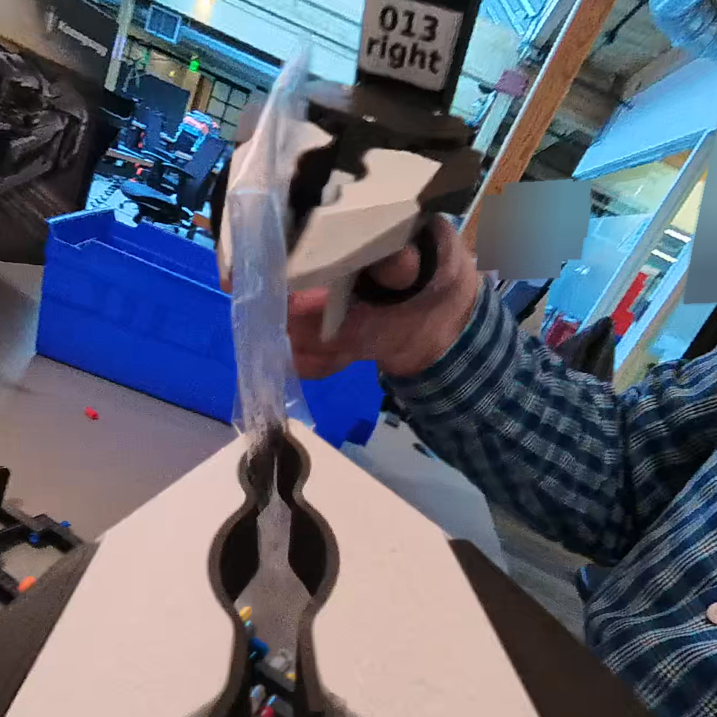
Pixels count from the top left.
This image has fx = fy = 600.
Is point (44, 305) or point (88, 466) the nearer one? Format: JSON
Answer: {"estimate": "point (88, 466)"}
distance from camera to point (596, 426)? Measure in centimetres. Format: JSON
Answer: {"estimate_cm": 43.2}
What depth does the camera see point (164, 293) at? Measure in centimetres. Format: JSON
Answer: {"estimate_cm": 45.7}
Give an estimate of the distance between point (672, 376) and point (88, 466). Measure in centimetres. Format: JSON
Answer: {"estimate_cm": 39.6}
At what distance from the camera does point (672, 376) appear? Measure in centimetres. Format: JSON
Answer: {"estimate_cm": 45.4}
